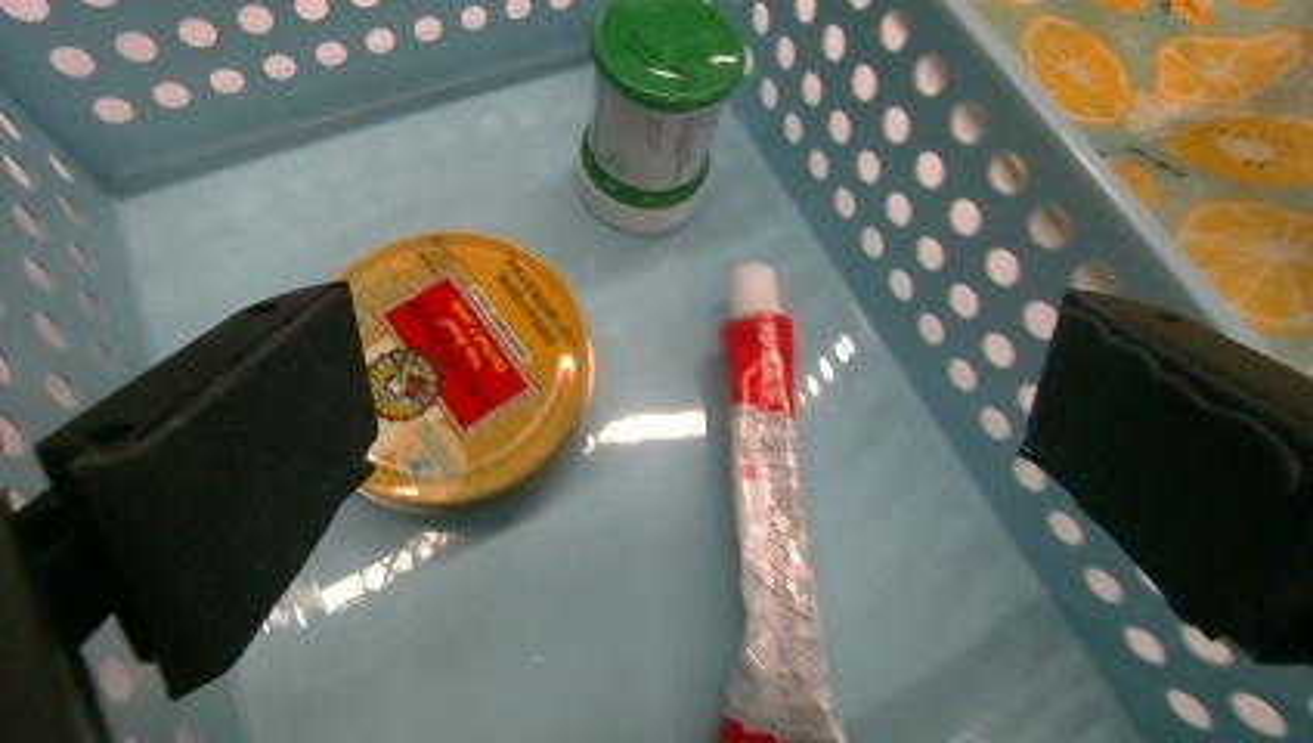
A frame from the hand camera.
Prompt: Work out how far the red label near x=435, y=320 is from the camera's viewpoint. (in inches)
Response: 6.4 inches.

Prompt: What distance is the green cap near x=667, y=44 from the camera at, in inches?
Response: 6.5 inches.

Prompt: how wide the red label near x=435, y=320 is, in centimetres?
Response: 1.5 centimetres.

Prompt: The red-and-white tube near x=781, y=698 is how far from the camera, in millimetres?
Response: 144 millimetres.

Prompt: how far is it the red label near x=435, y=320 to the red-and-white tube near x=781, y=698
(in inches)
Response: 4.6 inches.

